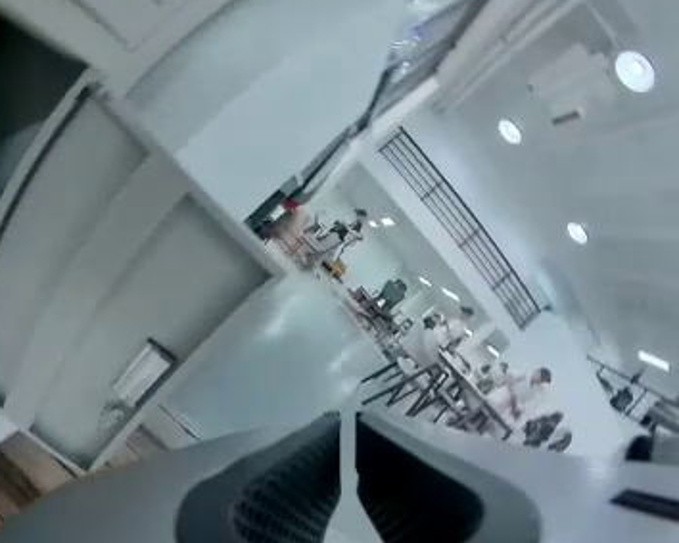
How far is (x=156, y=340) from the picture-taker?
262 mm

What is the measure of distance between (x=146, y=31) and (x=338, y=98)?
0.399 metres

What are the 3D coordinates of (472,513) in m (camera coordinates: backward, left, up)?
(-0.044, -0.026, -0.048)

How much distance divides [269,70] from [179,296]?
26.2cm

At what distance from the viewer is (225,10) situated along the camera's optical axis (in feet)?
0.790

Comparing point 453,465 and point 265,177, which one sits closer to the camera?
point 453,465

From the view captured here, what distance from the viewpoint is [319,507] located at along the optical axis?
86 millimetres

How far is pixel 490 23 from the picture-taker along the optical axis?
3.133 metres

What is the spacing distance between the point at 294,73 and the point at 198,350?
1.143 feet

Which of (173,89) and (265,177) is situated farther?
(265,177)

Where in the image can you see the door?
[100,286]

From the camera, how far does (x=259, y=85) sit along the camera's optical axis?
0.975 feet

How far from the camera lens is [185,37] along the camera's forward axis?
23.5 centimetres

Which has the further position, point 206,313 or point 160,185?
point 206,313

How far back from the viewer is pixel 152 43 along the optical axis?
0.196m

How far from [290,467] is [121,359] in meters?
0.285

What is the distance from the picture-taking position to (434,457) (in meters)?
0.061

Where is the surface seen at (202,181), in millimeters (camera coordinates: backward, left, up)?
(-401, 205, 135)
